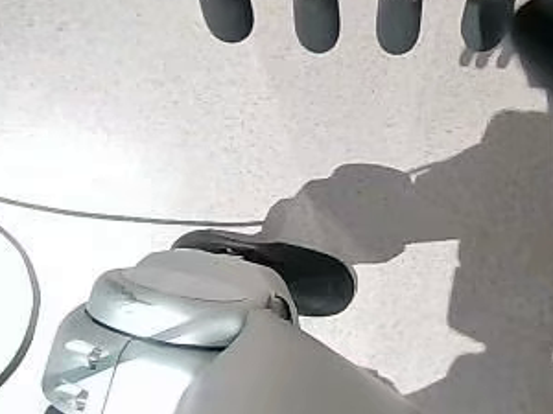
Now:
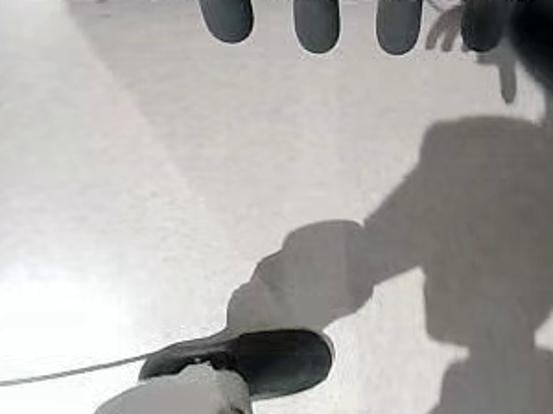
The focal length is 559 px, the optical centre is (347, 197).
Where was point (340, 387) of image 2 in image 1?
[352, 325]
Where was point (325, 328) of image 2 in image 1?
[354, 264]
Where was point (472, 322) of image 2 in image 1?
[497, 305]
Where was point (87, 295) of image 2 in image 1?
[144, 157]
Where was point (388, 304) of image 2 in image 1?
[421, 261]
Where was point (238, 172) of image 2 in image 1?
[318, 86]
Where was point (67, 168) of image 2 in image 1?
[159, 30]
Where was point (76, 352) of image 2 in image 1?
[118, 207]
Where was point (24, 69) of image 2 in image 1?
out of view
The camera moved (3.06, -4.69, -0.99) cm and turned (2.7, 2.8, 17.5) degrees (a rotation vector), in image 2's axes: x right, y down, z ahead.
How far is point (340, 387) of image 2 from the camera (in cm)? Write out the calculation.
Same point in image 1: (352, 325)
Lens distortion: small
Without the rotation = (352, 325) rotated by (-2.7, -2.8, -17.5) degrees = (368, 349)
Shift in y = 349 − 387 = -38 px
Pixels from centre = 349 − 197 = 152 px
Depth = (focal length × move down − pixels from centre × move ahead) / shift = (559 × (-4.69) − 152 × (-0.99)) / (-38) = (-2621.71 − (-150.48)) / (-38) = -2471.23 / (-38) = 65.0 cm
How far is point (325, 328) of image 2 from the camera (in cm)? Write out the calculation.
Same point in image 1: (354, 264)
Lens distortion: small
Without the rotation = (354, 264) rotated by (-2.7, -2.8, -17.5) degrees = (351, 289)
Shift in y = 289 − 328 = -39 px
Pixels from centre = 289 − 197 = 92 px
Depth = (focal length × move down − pixels from centre × move ahead) / shift = (559 × (-4.69) − 92 × (-0.99)) / (-39) = (-2621.71 − (-91.08)) / (-39) = -2530.63 / (-39) = 64.9 cm
